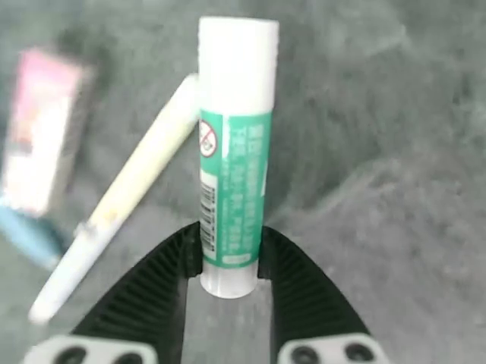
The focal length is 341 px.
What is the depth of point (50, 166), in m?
0.121
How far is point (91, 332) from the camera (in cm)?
7.6
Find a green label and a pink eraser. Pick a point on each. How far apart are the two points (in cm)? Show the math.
Green label: pixel (234, 144), depth: about 9.5 cm
Pink eraser: pixel (41, 129), depth: about 11.4 cm
Offset across the image: about 6.5 cm
Depth offset = 11.4 - 9.5 = 1.9 cm
Total distance = sqrt(offset across the image^2 + depth offset^2) = sqrt(6.5^2 + 1.9^2) = 6.8 cm
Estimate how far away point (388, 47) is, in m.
0.109
